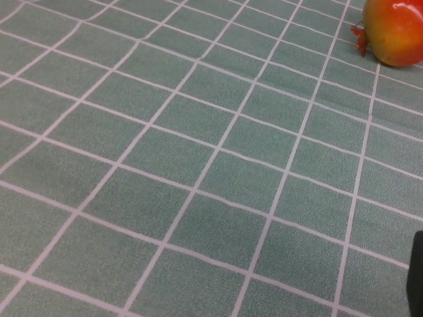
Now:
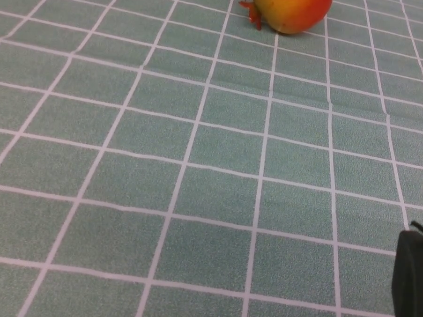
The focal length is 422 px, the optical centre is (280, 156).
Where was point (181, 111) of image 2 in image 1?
[286, 123]
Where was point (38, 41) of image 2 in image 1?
[170, 46]
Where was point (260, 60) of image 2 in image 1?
[361, 85]
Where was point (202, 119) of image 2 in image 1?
[304, 133]
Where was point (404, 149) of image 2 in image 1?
out of view
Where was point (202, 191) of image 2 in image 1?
[301, 200]
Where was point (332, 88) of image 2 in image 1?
out of view
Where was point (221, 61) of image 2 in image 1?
[325, 81]
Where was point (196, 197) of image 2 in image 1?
[295, 205]
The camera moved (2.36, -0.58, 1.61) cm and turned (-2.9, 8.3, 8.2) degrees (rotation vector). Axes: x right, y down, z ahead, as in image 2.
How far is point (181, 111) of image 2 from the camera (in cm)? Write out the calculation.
Match in image 1: (286, 123)
Lens distortion: small
Without the rotation = (286, 123) rotated by (2.9, -8.3, -8.2) degrees = (218, 105)
Parallax in x = 218 - 181 = 37 px
Pixels from centre = 218 - 280 = -62 px
Depth = (focal length * move right - pixels from centre * move ahead) / parallax = (422 * 2.36 - (-62) * 1.61) / 37 = (995.92 - (-99.82)) / 37 = 1095.74 / 37 = 29.6 cm
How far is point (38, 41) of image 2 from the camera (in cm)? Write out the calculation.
Match in image 1: (170, 46)
Lens distortion: small
Without the rotation = (170, 46) rotated by (2.9, -8.3, -8.2) degrees = (82, 39)
Parallax in x = 82 - 38 = 44 px
Pixels from centre = 82 - 280 = -198 px
Depth = (focal length * move right - pixels from centre * move ahead) / parallax = (422 * 2.36 - (-198) * 1.61) / 44 = (995.92 - (-318.78)) / 44 = 1314.7 / 44 = 29.9 cm
